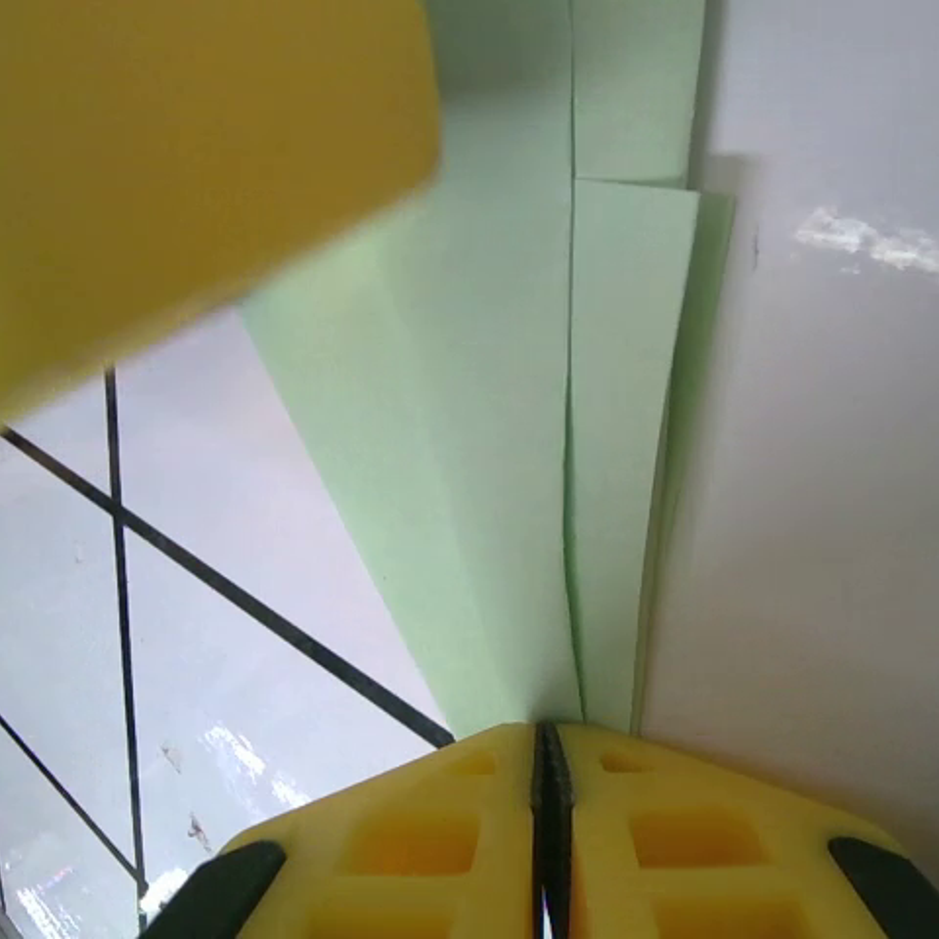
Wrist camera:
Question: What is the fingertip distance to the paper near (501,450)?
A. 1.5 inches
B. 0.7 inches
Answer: A

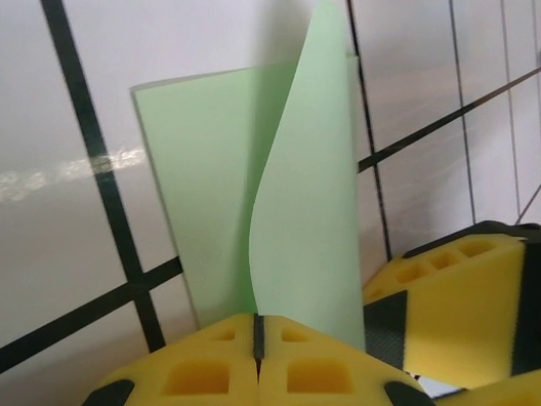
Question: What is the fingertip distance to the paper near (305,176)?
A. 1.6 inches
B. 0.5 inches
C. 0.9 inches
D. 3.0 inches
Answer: A

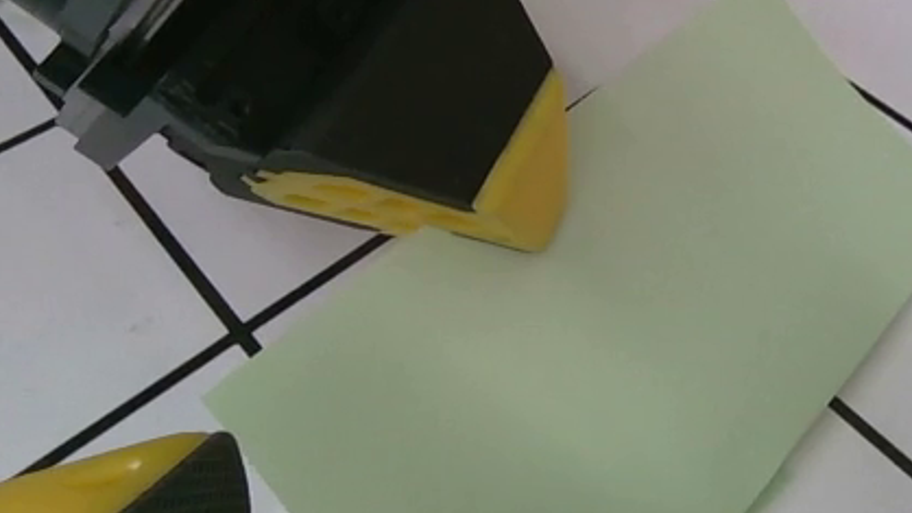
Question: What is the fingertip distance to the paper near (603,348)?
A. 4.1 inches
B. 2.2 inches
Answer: A

